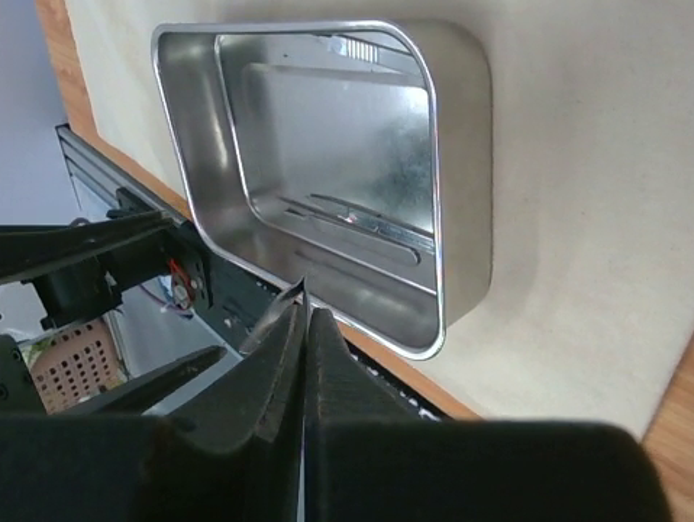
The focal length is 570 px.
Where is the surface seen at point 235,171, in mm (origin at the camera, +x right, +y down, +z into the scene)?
(-85, -68, 424)

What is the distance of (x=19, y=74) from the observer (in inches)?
28.28

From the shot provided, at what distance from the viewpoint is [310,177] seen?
36.2 cm

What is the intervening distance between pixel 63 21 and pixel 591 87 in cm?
59.1

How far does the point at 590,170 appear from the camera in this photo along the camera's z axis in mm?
219

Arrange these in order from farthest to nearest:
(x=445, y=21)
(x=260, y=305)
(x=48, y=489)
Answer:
(x=260, y=305) → (x=445, y=21) → (x=48, y=489)

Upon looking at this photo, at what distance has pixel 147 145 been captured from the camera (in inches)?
21.35

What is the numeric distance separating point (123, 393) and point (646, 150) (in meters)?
0.199

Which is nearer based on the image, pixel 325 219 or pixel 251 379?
pixel 251 379

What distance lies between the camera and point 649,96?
0.192 meters

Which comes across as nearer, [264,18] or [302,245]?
[264,18]

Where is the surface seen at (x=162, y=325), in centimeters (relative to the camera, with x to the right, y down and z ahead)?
(-25.1, 8.8, 76.4)

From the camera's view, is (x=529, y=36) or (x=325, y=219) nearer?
(x=529, y=36)

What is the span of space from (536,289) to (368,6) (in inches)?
6.11

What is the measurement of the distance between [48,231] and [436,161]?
0.139m

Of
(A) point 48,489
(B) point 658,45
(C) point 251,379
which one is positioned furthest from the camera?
(B) point 658,45

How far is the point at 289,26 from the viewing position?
0.250 m

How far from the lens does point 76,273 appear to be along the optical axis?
0.527 m

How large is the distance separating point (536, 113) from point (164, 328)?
64.8 centimetres

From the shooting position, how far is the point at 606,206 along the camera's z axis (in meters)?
0.220

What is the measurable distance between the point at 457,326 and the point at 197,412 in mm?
249

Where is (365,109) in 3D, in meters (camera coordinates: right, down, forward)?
(0.010, -0.080, 0.298)

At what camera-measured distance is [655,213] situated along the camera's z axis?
207mm
